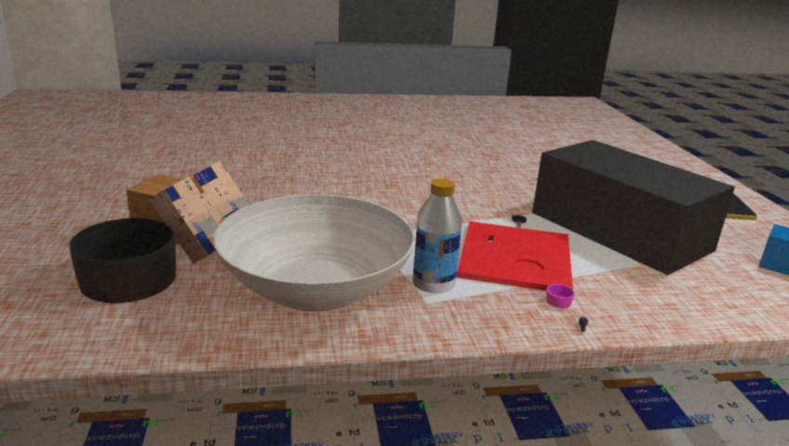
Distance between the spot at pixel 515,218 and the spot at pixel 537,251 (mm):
126
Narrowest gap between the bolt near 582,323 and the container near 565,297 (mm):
33
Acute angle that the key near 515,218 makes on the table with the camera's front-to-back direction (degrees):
9
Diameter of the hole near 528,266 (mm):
43
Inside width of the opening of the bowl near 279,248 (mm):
241
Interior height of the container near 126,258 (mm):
55
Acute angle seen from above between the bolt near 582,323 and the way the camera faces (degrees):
15
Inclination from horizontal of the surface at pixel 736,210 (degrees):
1
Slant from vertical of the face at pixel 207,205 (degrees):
36
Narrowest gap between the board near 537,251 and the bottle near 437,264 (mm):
6
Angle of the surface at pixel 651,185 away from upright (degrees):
90
